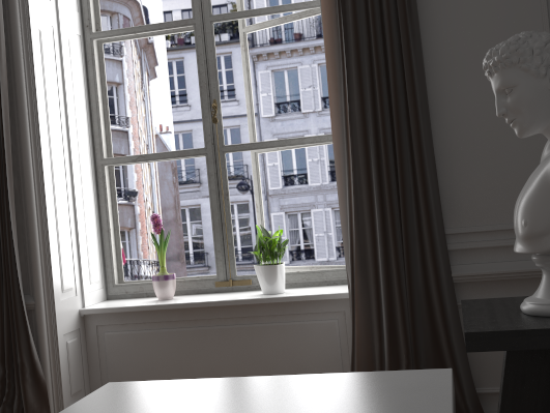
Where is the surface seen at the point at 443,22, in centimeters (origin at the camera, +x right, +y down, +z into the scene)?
(76, -84, 419)

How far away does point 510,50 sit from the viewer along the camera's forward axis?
300cm

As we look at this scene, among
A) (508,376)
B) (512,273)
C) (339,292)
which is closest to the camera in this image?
(508,376)

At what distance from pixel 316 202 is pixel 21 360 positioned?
3897 millimetres

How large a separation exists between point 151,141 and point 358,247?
4.15 m

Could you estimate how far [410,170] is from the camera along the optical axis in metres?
4.15

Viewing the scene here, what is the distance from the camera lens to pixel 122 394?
228 cm

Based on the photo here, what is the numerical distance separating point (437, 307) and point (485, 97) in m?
0.96

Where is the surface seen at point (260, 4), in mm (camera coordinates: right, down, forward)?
(-127, -1760, 7931)

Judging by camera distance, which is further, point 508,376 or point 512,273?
point 512,273

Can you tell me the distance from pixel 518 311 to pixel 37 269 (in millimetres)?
2438

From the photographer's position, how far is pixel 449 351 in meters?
4.09

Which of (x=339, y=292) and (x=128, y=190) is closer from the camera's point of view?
(x=339, y=292)

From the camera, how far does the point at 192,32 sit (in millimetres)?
8001

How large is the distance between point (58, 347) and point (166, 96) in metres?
3.82

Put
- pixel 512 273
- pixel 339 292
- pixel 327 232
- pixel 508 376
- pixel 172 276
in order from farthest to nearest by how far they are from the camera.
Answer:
pixel 327 232 → pixel 172 276 → pixel 339 292 → pixel 512 273 → pixel 508 376

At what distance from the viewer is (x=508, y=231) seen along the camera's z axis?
417cm

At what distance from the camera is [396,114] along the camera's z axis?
13.4 feet

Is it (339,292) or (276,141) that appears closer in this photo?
(339,292)

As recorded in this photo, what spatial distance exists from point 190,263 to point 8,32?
378 cm

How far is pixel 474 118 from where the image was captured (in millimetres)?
4184

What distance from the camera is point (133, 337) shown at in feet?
16.0

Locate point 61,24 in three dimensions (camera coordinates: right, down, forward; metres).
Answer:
(-1.17, -1.00, 4.92)
